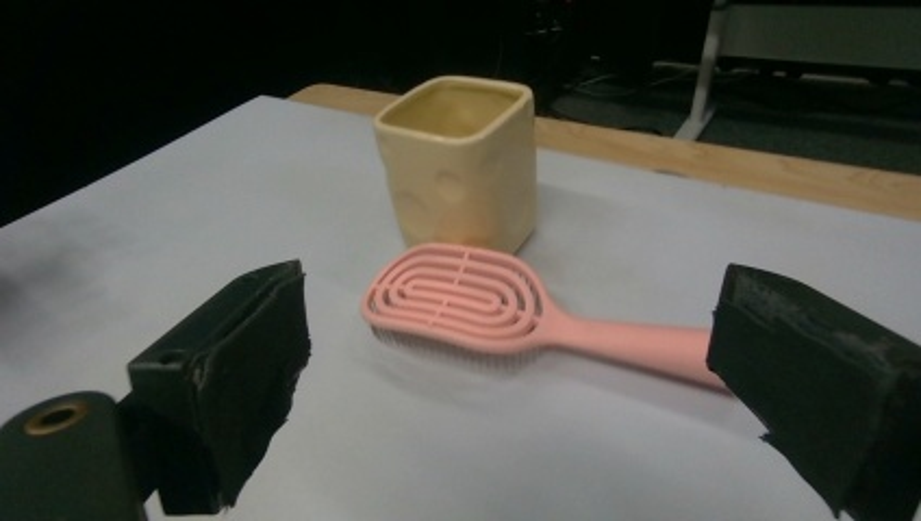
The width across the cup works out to 9.8 centimetres.
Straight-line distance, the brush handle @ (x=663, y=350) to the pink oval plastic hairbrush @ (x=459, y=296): 11.4 centimetres.
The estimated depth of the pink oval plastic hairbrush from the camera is 28.0 centimetres.
